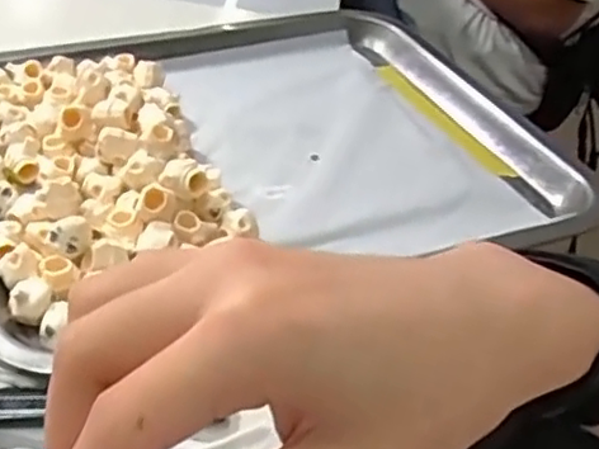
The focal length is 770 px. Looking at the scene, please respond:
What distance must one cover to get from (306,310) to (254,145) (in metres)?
0.31

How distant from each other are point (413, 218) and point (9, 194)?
0.726 ft

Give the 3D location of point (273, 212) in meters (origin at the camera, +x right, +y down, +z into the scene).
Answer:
(-0.014, -0.007, 0.419)

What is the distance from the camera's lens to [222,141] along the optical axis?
0.47 m

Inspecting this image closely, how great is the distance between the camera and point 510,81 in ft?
3.16

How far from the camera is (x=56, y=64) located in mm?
474

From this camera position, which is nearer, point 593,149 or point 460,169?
point 460,169

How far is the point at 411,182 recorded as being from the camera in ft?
1.51

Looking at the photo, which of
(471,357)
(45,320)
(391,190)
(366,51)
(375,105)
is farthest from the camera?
(366,51)

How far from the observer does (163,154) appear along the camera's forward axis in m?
0.40

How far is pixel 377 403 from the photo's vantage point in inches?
6.59

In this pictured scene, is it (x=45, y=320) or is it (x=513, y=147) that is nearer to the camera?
(x=45, y=320)

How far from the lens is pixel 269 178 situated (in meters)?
0.45

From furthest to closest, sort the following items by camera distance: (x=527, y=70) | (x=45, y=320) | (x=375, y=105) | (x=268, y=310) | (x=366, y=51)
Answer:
1. (x=527, y=70)
2. (x=366, y=51)
3. (x=375, y=105)
4. (x=45, y=320)
5. (x=268, y=310)

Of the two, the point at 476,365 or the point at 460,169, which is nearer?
the point at 476,365

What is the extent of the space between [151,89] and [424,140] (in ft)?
0.57

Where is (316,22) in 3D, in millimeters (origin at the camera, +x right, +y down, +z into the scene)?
(12, -151, 580)

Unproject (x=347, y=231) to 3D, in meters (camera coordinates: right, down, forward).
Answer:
(0.026, 0.004, 0.424)

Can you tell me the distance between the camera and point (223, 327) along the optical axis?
15.9 centimetres

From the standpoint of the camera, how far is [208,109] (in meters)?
0.48

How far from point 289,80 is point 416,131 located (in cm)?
9.4

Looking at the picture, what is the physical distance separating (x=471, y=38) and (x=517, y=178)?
19.83 inches

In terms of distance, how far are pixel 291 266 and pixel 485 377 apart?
0.176ft
